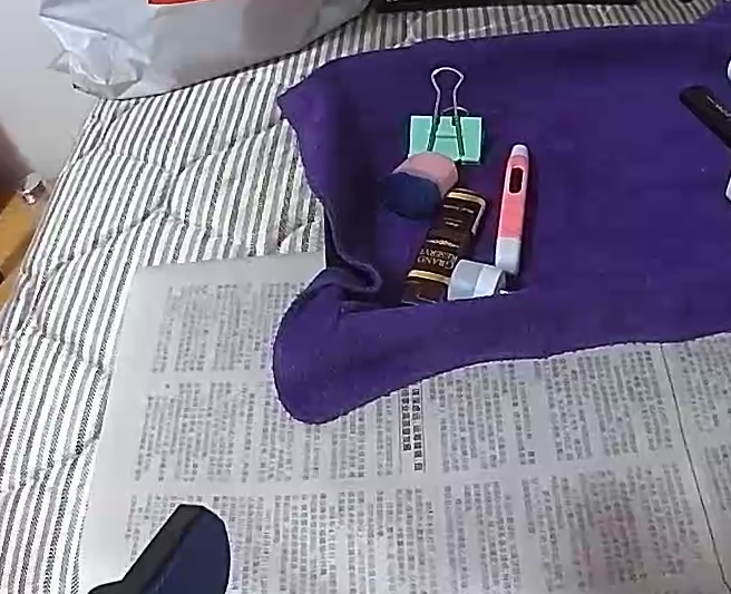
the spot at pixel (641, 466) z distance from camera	262 millimeters
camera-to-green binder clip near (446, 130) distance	381 millimeters
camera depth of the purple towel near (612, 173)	361 millimeters
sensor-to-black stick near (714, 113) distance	368 millimeters
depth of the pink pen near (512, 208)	335 millimeters
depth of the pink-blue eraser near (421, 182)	350 millimeters
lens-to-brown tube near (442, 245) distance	334 millimeters
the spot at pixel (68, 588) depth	271 millimeters
